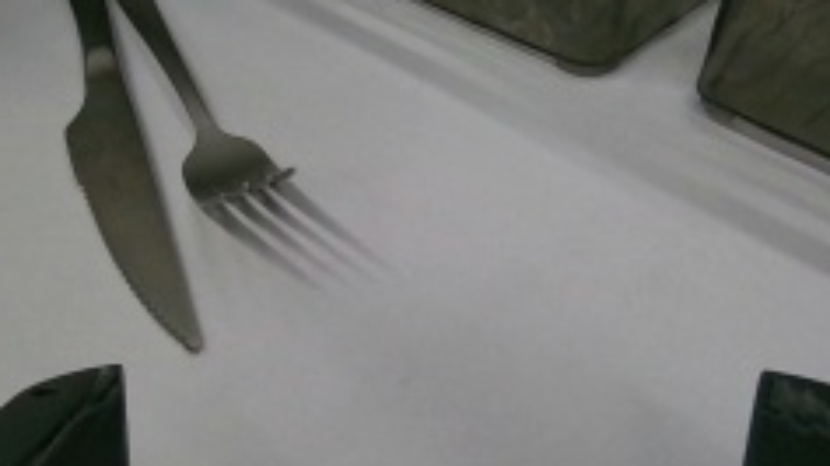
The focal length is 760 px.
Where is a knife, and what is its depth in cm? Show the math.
Location: (106, 145)
Edges: (70, 159), (141, 138)
Size in pixels = √((141 − 70)² + (159 − 138)²) = 74 px
Physical size ≈ 2.1 cm
Distance from the camera = focal length × physical size / size in pixels = 760 × 2.1 / 74 = 21.6 cm
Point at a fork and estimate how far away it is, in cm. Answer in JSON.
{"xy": [229, 173], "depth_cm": 20.0}
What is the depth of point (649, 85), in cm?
21.0
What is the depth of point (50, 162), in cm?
21.6
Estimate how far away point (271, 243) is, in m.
0.185
